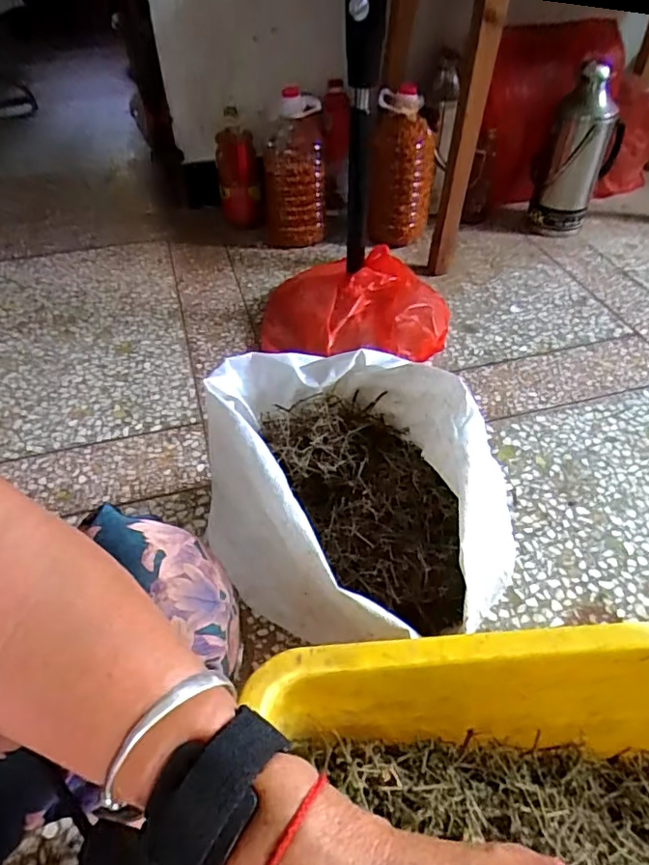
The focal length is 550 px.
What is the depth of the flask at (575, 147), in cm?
129.4
